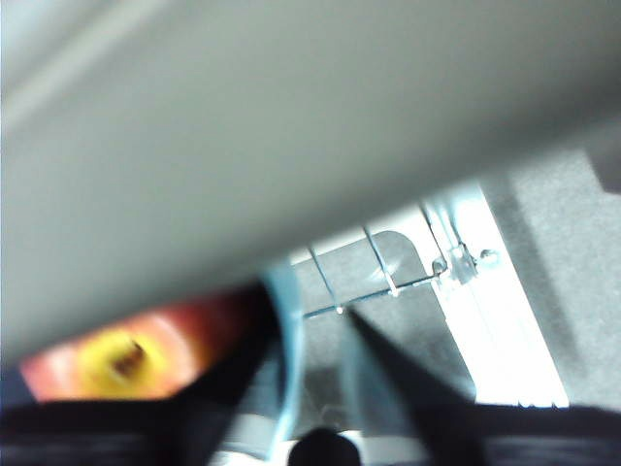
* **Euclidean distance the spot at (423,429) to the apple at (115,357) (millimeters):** 65
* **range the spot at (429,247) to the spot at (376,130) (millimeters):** 128
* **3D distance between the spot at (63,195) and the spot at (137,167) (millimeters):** 18
